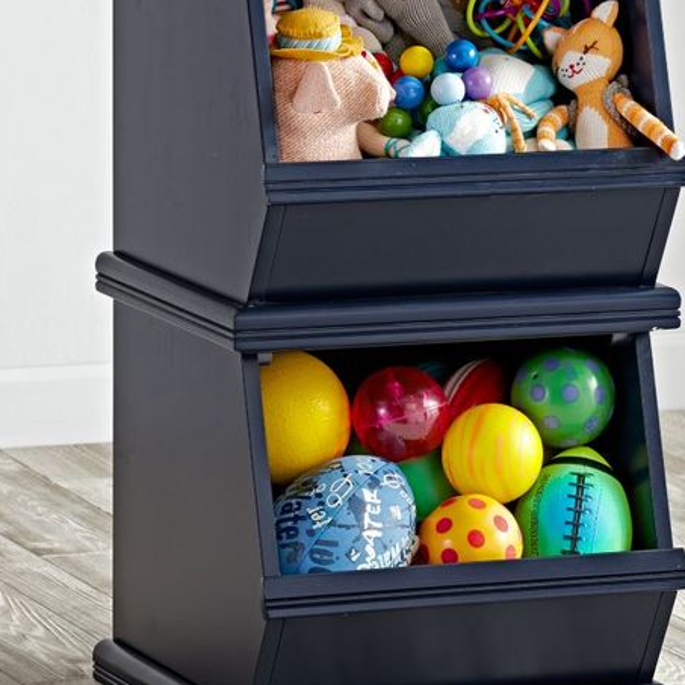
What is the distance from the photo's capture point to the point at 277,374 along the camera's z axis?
431 cm

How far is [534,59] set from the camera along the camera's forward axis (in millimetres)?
4499

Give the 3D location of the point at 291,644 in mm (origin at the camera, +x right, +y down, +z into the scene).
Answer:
(-54, 318, 4242)

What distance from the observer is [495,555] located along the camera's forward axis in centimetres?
435

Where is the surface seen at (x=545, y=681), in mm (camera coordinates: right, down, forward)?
(225, 376, 4476)

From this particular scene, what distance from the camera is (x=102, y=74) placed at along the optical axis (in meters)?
6.70

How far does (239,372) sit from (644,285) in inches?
19.3

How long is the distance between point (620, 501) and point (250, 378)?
496mm

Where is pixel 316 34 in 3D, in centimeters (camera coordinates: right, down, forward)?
(-3, -32, 417)

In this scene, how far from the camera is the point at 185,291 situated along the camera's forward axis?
14.2ft

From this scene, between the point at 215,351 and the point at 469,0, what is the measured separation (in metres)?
0.50

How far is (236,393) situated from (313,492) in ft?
0.47

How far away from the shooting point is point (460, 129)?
4.24 meters

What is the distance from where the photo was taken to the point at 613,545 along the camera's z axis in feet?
14.4

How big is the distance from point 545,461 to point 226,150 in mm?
609

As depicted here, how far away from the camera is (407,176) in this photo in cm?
411

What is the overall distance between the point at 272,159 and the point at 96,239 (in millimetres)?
2790

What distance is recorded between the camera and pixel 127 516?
472cm
